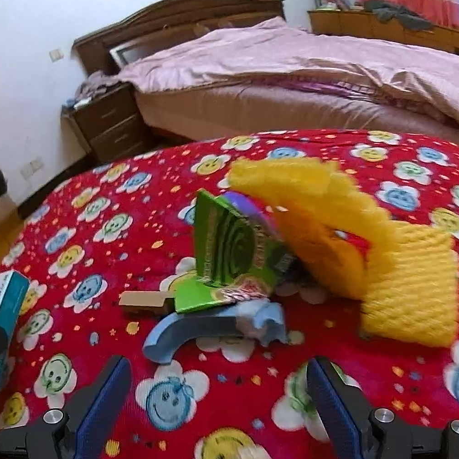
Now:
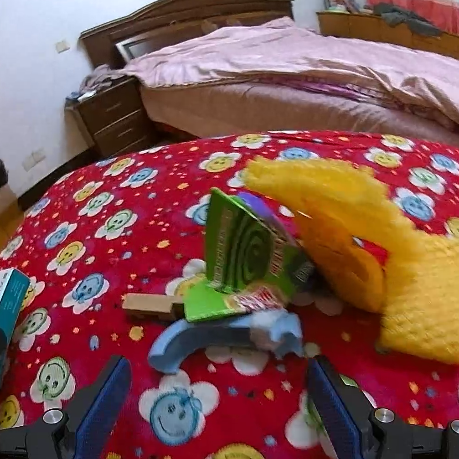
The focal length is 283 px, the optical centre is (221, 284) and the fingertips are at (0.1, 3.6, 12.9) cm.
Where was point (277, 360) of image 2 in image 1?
[263, 347]
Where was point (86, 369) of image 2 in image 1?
[87, 365]
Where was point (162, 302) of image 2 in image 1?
[156, 298]
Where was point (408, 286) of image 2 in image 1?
[389, 274]
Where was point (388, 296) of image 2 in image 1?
[368, 284]
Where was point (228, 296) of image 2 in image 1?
[215, 290]
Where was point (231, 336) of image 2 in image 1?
[219, 326]
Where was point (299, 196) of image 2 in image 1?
[276, 193]
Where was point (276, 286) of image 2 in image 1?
[260, 278]
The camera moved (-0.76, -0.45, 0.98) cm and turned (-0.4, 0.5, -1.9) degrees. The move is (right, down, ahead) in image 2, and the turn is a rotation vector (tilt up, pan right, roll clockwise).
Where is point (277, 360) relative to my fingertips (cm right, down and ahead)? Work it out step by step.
Same point in image 1: (263, 347)
Lens distortion: small
With the camera's turn undone = (263, 347) rotated by (0.4, -0.5, 1.9) degrees = (258, 346)
Shift in x = 258 - 277 = -19 px
Pixels from centre = 258 - 221 = 37 px
Depth = (focal length * move right - pixels from centre * move ahead) / shift = (283 * (-0.76) - 37 * 0.98) / (-19) = (-215.08 - 36.26) / (-19) = -251.34 / (-19) = 13.2 cm
Right of the camera: about 2.7 cm
Down from the camera: about 3.7 cm
Offset = (right, down, depth) - fingertips = (2.7, 3.7, 13.2) - (0.1, 3.6, 12.9) = (2.6, 0.1, 0.3) cm
Between the fingers? maybe
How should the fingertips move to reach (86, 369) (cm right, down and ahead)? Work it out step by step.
Same point in image 1: (87, 365)
Lens distortion: too large to triangulate
Estimated depth: about 14.8 cm
Right of the camera: about -8.0 cm
Down from the camera: about 5.0 cm
Offset = (right, down, depth) - fingertips = (-8.0, 5.0, 14.8) - (0.1, 3.6, 12.9) = (-8.1, 1.4, 1.9) cm
Between the fingers? no
